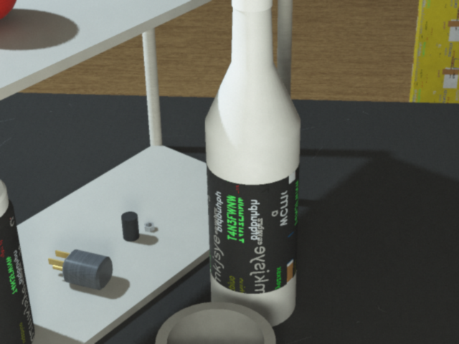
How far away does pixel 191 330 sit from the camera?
74.8 cm

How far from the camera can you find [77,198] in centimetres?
95.6

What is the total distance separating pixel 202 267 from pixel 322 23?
2616 mm

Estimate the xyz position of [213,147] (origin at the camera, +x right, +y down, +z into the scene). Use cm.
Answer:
(-1.3, -1.9, 71.4)

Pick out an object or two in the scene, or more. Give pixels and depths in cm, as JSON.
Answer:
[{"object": "charger", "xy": [84, 268], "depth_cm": 81.6}, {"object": "cap", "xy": [130, 226], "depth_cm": 88.1}]

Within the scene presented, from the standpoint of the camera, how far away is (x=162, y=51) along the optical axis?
10.452 feet

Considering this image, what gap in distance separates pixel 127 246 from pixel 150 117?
0.198m

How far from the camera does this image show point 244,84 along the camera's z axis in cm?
68.8

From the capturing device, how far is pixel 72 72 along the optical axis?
10.029 ft

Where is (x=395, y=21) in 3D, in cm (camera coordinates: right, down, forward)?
(61.5, -56.0, 338.2)

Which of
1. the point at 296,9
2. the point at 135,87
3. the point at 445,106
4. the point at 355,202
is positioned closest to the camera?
the point at 355,202

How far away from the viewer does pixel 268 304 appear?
78.0 cm

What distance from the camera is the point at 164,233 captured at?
901 mm

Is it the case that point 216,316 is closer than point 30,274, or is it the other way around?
point 216,316

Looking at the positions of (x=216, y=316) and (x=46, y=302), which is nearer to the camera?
(x=216, y=316)

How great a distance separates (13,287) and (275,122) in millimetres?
243

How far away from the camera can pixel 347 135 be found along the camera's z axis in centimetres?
107.5

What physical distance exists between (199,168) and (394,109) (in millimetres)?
278
